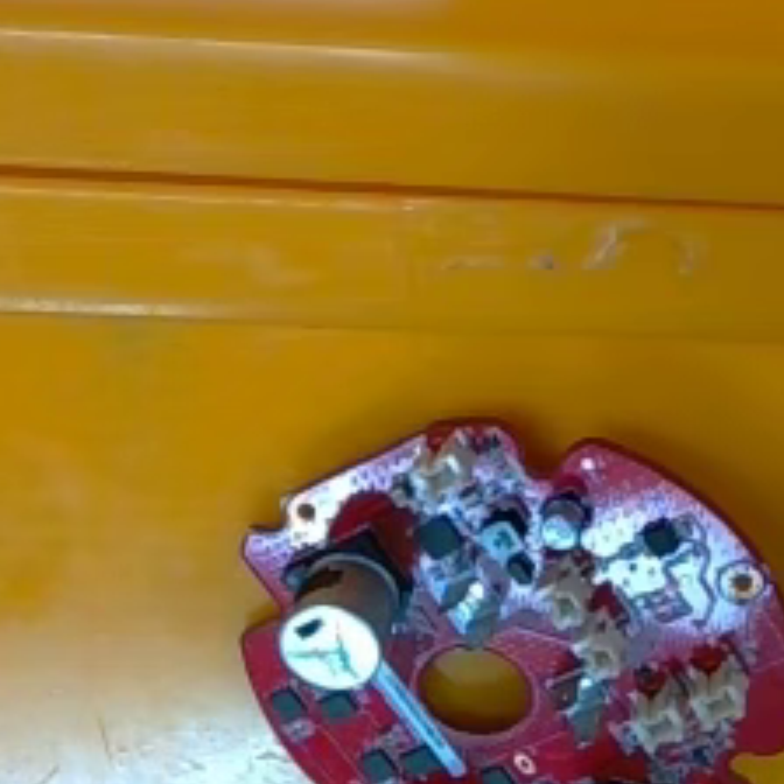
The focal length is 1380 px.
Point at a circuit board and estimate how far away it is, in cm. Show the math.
Pixel: (635, 628)
Opposite edges: (279, 530), (733, 756)
Size in pixels = √((733 − 279)² + (756 − 530)²) = 507 px
Real size ≈ 8.3 cm
Depth = focal length × real size ÷ size in pixels = 1380 × 8.3 ÷ 507 = 22.6 cm
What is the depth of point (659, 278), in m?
0.14
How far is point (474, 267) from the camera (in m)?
0.14
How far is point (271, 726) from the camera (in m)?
0.23
